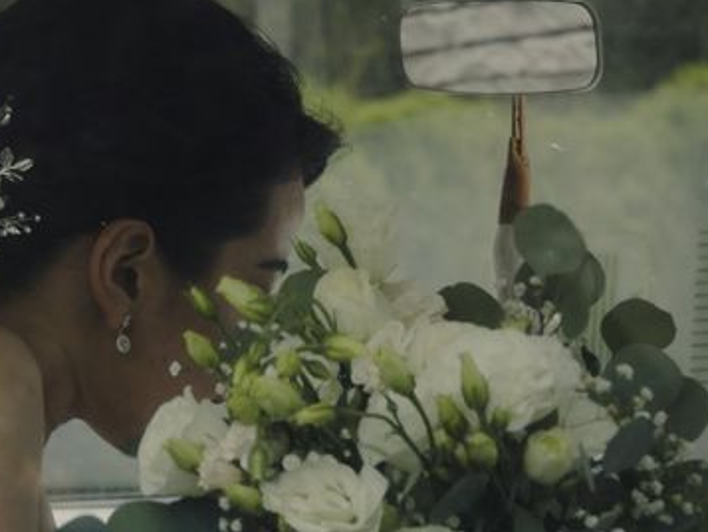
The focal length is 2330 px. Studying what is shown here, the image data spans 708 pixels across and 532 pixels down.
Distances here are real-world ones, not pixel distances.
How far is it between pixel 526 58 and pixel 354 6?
196mm

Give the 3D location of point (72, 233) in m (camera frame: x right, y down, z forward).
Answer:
(-0.30, -0.03, 2.47)

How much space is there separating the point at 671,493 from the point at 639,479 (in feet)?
0.13

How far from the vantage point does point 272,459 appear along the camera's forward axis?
86.7 inches

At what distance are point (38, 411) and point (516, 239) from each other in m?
0.52

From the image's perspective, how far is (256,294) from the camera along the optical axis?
2.28 m

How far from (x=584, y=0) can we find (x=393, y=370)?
397 millimetres

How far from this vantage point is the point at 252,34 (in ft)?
7.64

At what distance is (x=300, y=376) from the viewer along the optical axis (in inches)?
87.6

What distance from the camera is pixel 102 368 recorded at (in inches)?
97.2

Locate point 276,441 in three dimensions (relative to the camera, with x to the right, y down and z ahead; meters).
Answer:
(-0.07, 0.17, 2.21)

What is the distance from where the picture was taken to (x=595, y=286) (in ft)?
7.26

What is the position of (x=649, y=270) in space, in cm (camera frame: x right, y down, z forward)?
(27, 0, 217)

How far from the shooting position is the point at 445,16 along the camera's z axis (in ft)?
7.43

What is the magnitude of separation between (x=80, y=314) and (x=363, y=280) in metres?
0.41

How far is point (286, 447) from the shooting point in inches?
87.0

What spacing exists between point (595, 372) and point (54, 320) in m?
0.63

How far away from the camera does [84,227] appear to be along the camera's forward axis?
96.8 inches
